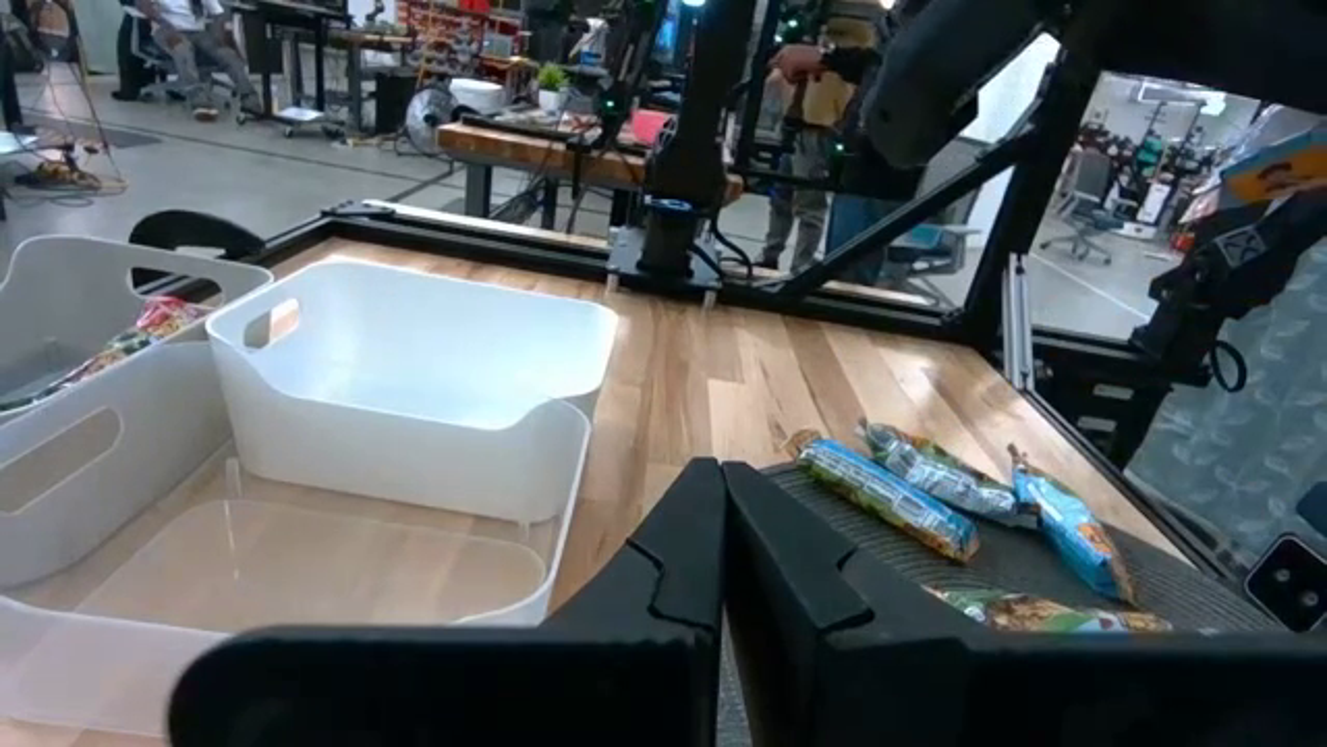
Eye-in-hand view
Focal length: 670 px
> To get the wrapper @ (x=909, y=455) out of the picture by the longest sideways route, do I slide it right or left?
left
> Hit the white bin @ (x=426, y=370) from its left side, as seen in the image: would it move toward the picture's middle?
yes
